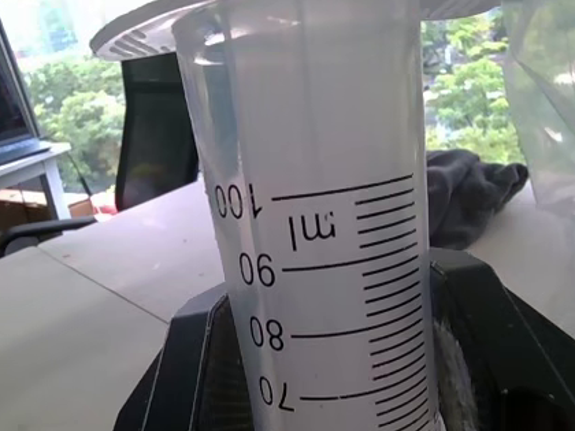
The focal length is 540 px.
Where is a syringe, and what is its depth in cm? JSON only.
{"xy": [322, 245], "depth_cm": 7.5}
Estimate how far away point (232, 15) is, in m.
0.07
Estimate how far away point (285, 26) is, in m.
0.07
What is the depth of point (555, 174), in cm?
28.0
